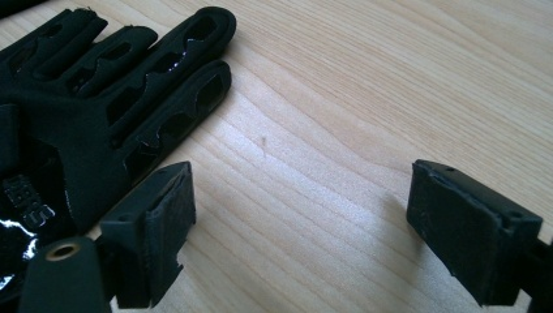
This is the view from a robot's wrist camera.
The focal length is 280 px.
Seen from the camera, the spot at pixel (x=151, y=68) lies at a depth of 11.5 centimeters.
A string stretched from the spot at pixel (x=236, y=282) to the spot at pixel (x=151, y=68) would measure 8.9 centimeters.
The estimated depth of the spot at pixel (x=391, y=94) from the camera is 13.2 centimeters.
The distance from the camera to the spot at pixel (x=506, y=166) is 11.4 centimeters.
